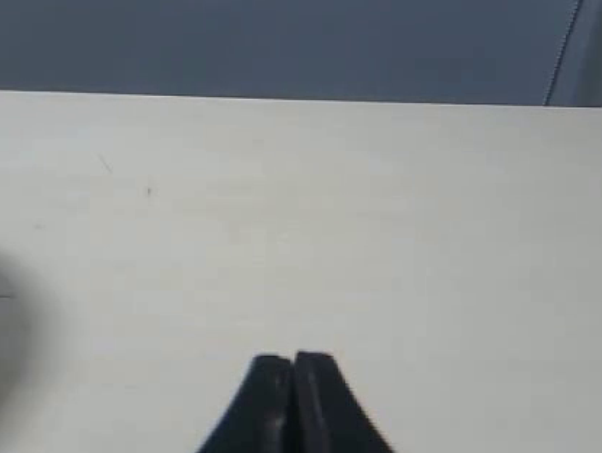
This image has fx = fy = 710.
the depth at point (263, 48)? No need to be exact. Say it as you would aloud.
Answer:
Ninety centimetres
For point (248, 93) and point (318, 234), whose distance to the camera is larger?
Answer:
Point (248, 93)
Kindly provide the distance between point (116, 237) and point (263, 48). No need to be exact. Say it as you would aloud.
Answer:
Forty-nine centimetres
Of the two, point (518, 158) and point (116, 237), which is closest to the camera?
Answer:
Point (116, 237)
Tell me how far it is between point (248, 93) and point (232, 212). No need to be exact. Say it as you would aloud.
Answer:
Forty-six centimetres
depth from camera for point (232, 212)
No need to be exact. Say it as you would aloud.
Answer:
Fifty-one centimetres
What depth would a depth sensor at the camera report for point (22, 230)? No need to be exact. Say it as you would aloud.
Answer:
Forty-eight centimetres
